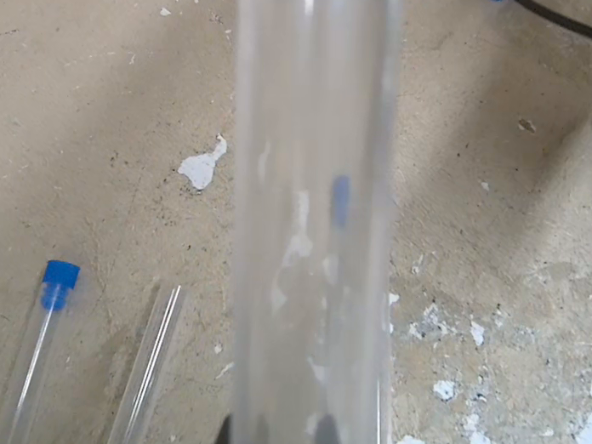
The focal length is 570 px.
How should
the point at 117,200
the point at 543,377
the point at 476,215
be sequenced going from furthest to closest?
the point at 117,200
the point at 476,215
the point at 543,377

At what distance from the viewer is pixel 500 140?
0.286 metres

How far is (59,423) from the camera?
278mm

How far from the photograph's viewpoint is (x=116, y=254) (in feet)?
0.987

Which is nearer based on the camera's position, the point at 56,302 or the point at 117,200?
the point at 56,302

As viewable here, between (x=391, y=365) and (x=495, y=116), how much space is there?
0.127 metres

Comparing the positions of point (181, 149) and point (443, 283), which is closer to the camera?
point (443, 283)

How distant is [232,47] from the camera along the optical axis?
33.2 cm

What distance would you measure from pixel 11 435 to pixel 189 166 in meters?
0.143

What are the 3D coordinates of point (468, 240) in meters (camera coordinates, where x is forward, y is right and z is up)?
(0.273, 0.080, -0.006)

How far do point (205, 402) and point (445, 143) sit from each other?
0.534 ft

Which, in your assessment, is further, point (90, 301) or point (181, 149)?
point (181, 149)

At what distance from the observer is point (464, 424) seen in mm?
250

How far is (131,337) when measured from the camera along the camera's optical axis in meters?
0.285

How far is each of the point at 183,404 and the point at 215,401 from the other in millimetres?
15

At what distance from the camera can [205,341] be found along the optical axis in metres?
0.279

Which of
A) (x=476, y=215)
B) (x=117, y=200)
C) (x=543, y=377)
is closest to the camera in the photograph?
(x=543, y=377)

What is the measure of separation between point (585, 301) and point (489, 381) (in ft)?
0.175

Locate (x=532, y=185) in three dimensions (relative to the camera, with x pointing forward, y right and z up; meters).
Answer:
(0.276, 0.113, 0.018)

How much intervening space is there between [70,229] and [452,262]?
19.8 cm

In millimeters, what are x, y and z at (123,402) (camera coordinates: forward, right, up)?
(275, -78, -75)

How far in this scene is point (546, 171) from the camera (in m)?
0.277

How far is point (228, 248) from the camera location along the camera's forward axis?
293 millimetres
